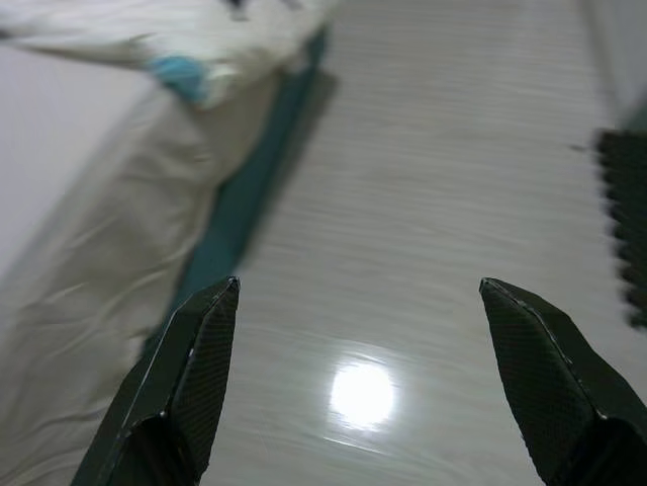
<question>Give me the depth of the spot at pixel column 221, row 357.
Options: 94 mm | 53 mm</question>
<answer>94 mm</answer>
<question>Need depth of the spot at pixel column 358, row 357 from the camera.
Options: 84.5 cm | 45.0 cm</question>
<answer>84.5 cm</answer>
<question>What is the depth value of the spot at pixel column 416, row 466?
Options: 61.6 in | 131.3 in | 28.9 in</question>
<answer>28.9 in</answer>
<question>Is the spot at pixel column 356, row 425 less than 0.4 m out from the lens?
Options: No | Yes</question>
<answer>No</answer>
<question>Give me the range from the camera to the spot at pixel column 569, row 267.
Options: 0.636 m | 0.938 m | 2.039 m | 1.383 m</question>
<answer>0.938 m</answer>
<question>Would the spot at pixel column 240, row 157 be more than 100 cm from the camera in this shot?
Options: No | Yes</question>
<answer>No</answer>
